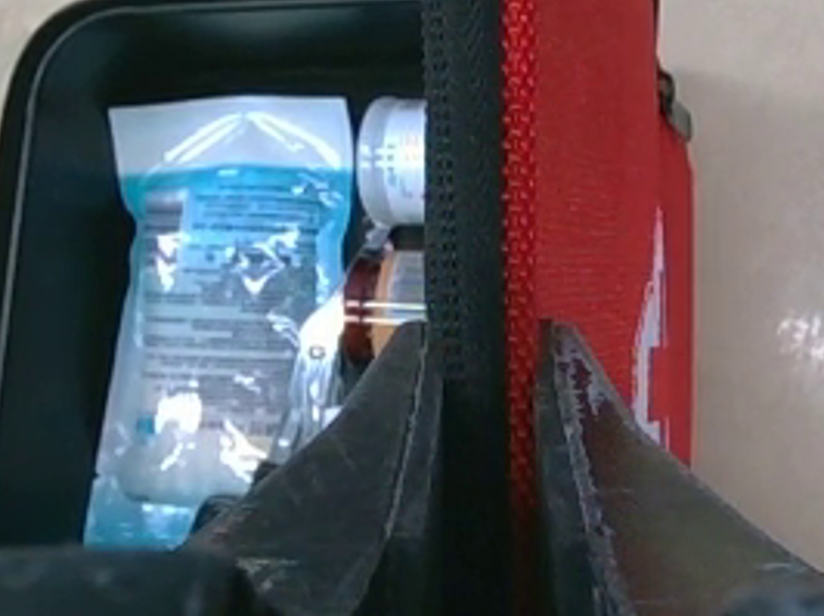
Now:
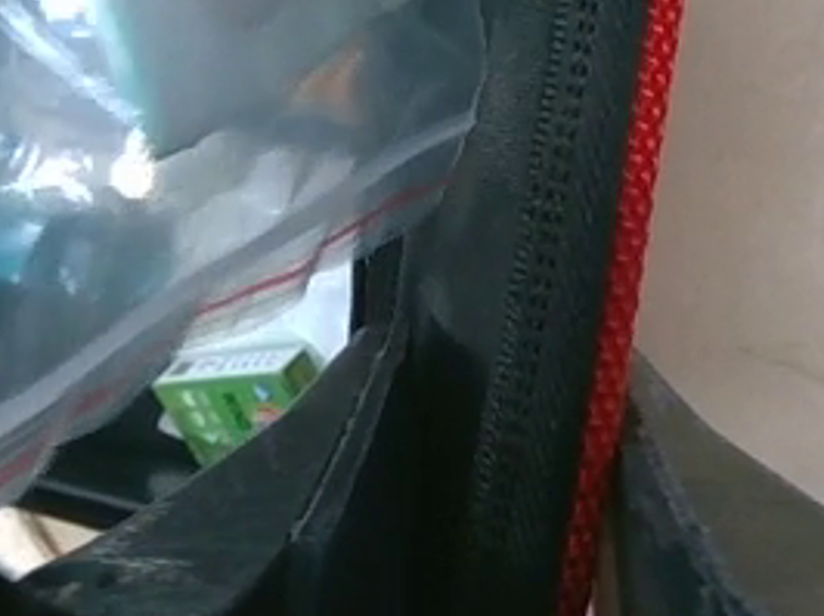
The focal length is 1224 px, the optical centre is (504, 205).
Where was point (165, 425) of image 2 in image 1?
out of view
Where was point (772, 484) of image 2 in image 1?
on the gripper
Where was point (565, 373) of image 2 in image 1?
moved
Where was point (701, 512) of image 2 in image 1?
on the gripper
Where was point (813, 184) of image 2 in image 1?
out of view
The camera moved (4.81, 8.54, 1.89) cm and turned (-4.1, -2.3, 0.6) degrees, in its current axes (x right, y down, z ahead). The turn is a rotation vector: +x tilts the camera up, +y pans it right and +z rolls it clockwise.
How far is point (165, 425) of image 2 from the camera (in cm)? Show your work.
In image 1: out of view, so can't triangulate
Depth by eye ≈ 41.1 cm
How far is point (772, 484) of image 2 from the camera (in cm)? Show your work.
In image 1: it moves with the camera, so can't triangulate
Depth by eye ≈ 9.4 cm
